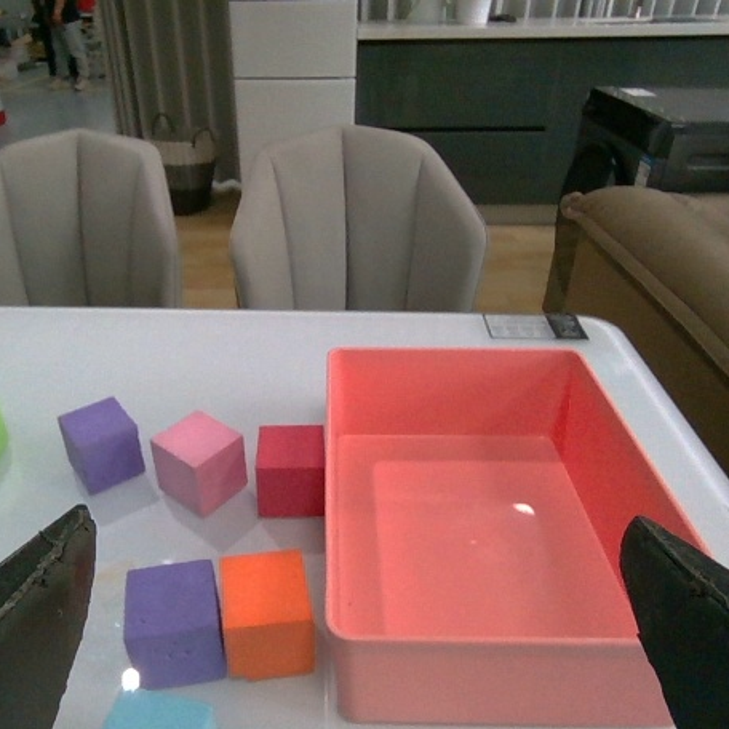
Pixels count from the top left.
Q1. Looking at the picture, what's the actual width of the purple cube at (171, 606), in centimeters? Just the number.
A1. 6.4

